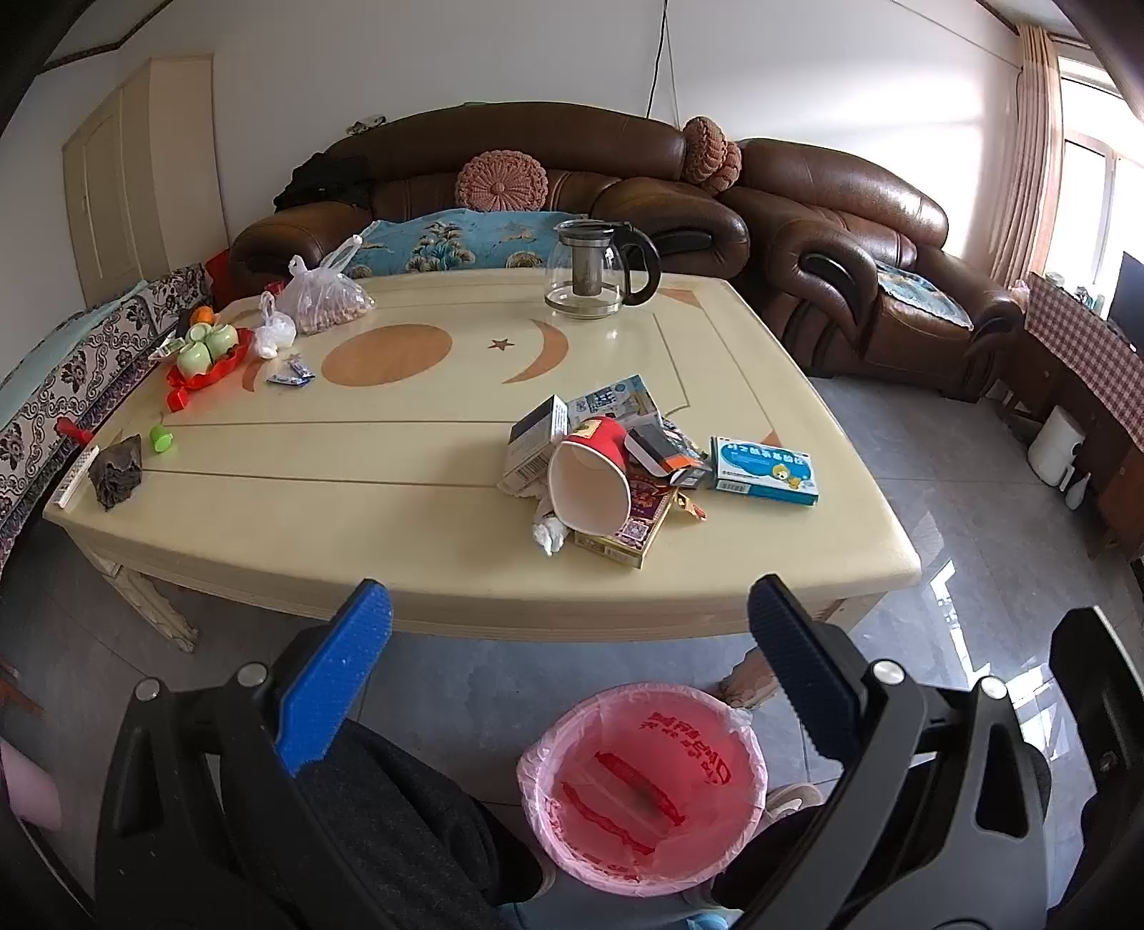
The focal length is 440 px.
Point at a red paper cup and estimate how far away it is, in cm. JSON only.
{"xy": [590, 492], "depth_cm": 32.8}
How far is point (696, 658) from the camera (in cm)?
73.9
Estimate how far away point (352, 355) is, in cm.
60.7
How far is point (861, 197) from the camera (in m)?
1.492
